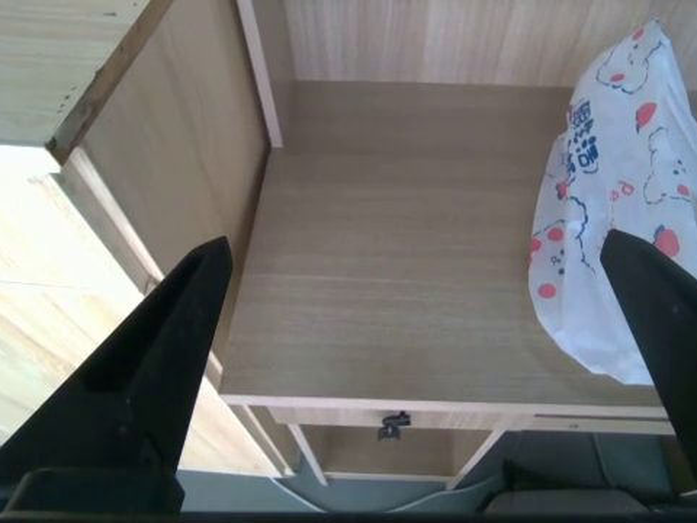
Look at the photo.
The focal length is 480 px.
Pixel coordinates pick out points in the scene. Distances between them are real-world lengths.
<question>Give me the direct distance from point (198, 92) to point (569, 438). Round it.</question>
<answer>Straight line: 103 centimetres.</answer>
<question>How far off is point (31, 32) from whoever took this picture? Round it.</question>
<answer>Approximately 31 centimetres.</answer>
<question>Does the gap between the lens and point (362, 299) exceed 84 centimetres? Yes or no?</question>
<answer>no</answer>
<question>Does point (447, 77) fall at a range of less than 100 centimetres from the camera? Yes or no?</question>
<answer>yes</answer>
